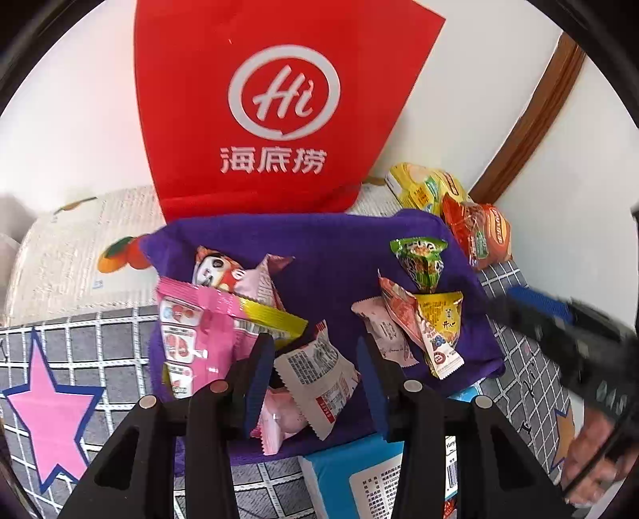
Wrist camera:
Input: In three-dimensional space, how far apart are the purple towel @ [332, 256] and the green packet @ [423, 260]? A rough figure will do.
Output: roughly 4 inches
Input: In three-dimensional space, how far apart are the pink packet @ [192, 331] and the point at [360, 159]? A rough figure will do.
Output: roughly 8 inches
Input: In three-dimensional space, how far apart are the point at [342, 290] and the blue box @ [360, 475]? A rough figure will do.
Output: roughly 7 inches
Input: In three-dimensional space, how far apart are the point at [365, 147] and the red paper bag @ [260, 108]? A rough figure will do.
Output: roughly 4 inches
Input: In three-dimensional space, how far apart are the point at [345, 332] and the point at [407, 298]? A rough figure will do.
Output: roughly 3 inches
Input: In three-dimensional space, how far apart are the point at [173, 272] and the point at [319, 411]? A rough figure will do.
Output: roughly 6 inches
